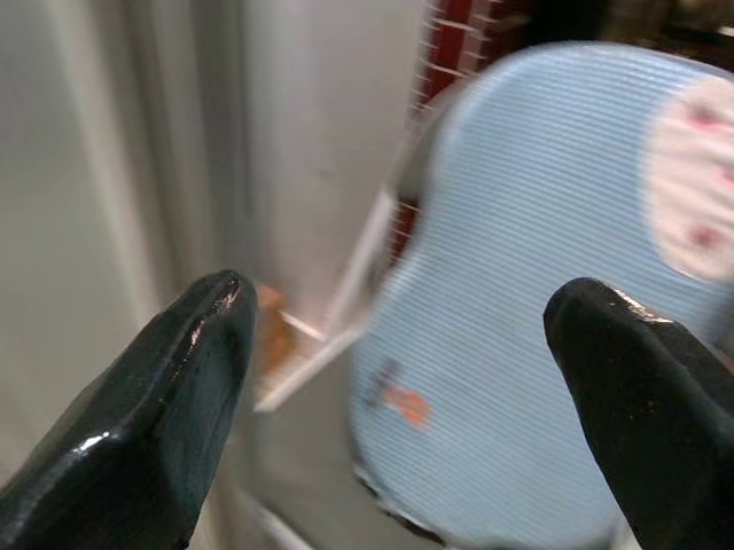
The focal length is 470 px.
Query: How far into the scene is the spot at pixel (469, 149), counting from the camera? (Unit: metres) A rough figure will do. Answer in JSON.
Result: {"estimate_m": 0.42}
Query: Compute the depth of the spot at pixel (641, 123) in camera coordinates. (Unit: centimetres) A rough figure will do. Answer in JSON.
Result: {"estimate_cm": 36}
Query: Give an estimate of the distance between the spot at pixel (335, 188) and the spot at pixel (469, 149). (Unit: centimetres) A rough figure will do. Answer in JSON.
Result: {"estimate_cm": 42}
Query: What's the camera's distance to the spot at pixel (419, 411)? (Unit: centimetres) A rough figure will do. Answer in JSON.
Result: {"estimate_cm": 41}
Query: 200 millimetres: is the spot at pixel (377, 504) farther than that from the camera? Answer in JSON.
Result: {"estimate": true}
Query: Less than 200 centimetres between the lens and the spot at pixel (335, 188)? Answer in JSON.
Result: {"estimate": true}
